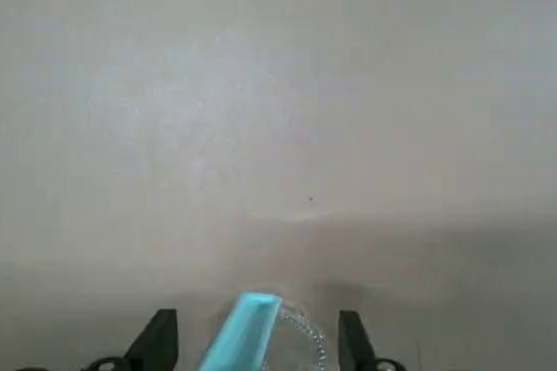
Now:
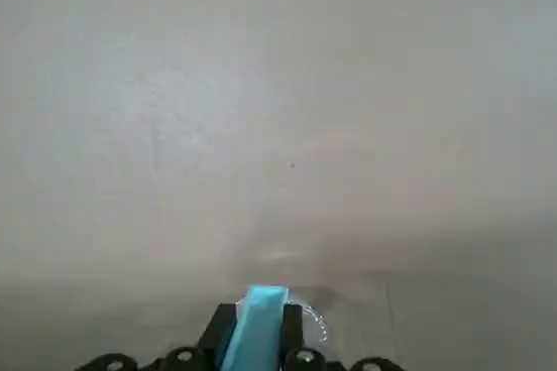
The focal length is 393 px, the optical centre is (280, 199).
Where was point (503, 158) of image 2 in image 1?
out of view
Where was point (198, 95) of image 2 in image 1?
[203, 112]
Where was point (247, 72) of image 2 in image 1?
[261, 87]
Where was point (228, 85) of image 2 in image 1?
[239, 102]
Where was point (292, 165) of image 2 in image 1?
[310, 198]
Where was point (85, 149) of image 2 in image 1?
[73, 170]
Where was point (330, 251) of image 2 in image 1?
[351, 300]
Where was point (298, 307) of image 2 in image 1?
on the gripper
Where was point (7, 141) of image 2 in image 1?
out of view
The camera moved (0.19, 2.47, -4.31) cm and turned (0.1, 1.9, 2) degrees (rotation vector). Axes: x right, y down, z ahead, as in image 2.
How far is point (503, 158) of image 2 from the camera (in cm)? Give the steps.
In image 1: out of view, so can't triangulate
Depth by eye ≈ 28.3 cm
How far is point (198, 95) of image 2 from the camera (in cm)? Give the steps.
In image 1: (203, 112)
Lens distortion: small
Without the rotation = (203, 112) rotated by (-0.1, -1.9, -2) degrees = (186, 115)
Disparity in y = 115 − 95 = 20 px
Pixels from centre = 115 − 199 = -84 px
Depth = (focal length × move down − pixels from centre × move ahead) / disparity = (393 × 2.47 − (-84) × (-4.31)) / 20 = (970.71 − 362.04) / 20 = 608.67 / 20 = 30.4 cm
